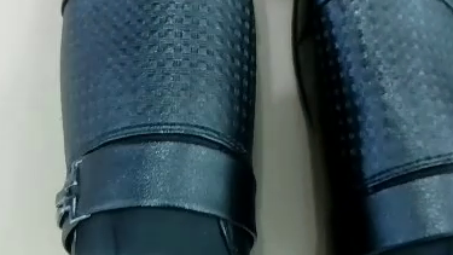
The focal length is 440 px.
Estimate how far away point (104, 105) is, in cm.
15.1
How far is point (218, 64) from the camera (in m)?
0.149
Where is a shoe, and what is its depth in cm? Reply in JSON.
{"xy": [157, 196], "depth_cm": 13.3}
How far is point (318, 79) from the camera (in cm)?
17.6
